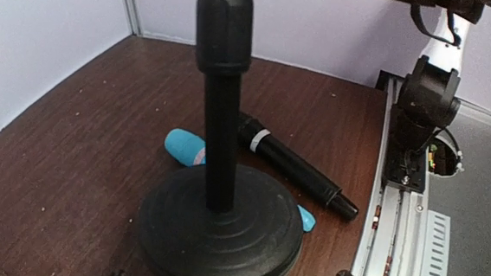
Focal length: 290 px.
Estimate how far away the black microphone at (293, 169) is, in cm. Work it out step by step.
Physical span ≈ 3.2 cm
Edges: (287, 177), (302, 159)
Span in the image = sqrt((302 - 287)^2 + (177 - 159)^2) = 23 px
Distance = focal length * physical span / span in the image = 290 * 3.2 / 23 = 40.3 cm
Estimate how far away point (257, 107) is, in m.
0.513
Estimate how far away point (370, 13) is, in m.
0.516
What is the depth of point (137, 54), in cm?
70.0
